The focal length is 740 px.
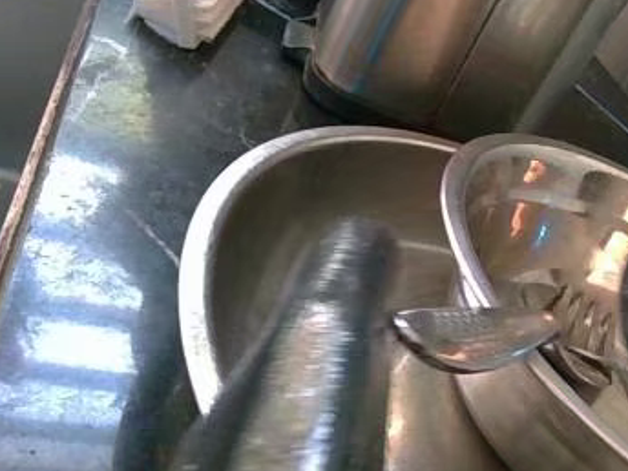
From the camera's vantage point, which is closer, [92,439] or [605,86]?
[92,439]

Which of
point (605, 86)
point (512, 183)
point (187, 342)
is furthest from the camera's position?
point (605, 86)

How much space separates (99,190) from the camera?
217mm

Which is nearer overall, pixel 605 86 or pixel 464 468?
pixel 464 468

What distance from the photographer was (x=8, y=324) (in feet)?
0.56

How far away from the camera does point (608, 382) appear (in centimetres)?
20.7

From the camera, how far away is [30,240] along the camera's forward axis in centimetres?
19.3

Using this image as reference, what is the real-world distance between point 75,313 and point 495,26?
0.656ft

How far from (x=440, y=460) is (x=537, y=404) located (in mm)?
32

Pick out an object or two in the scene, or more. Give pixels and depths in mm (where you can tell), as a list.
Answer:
- smaller bowl [590, 212]: 233 mm
- spoon [471, 334]

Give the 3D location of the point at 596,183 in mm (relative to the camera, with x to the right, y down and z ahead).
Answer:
(94, -17, 233)

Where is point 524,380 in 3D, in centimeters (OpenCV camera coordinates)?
(5.0, 3.4, 16.7)

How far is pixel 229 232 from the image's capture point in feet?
0.59

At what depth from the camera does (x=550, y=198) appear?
0.23 meters

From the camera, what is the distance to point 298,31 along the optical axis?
0.34 m

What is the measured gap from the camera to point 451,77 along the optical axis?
30.2 centimetres

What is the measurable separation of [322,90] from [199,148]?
7.9cm

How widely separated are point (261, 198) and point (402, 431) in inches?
2.82
